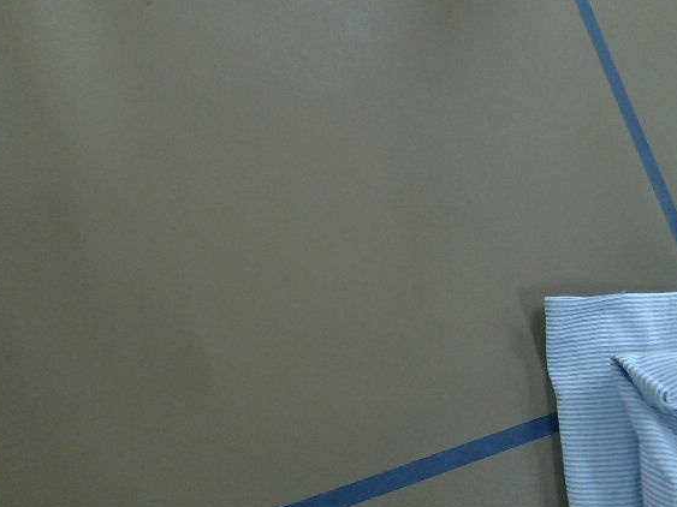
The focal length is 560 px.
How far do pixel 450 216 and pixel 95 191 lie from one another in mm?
189

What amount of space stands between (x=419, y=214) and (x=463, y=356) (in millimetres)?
81

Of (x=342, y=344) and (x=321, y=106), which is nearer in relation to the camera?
(x=342, y=344)

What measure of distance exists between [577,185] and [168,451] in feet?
0.888

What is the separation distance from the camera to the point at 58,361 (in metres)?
0.265

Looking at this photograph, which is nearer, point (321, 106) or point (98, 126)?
point (98, 126)

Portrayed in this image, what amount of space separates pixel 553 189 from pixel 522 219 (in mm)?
30

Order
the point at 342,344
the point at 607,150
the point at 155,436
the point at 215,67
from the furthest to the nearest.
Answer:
1. the point at 607,150
2. the point at 215,67
3. the point at 342,344
4. the point at 155,436

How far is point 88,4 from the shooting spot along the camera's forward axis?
0.309 metres

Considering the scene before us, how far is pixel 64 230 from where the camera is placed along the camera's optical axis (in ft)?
0.910

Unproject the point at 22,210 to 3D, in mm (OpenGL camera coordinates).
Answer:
(-155, 21, -277)

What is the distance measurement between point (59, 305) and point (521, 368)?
0.238 metres

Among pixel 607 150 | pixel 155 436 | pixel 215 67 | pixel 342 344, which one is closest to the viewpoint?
pixel 155 436

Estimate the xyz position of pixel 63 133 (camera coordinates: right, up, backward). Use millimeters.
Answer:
(-142, 62, -290)

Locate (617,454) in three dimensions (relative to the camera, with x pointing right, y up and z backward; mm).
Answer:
(144, -104, -288)

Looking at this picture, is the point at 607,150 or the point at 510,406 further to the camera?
the point at 607,150

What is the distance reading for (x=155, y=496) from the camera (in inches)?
10.18

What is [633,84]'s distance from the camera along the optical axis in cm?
36.1

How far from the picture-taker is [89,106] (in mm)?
296

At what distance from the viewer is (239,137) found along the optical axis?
1.003 feet

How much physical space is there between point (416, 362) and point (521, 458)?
7.4 cm

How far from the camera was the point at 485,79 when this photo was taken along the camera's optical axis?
1.117ft

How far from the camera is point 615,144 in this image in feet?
1.139
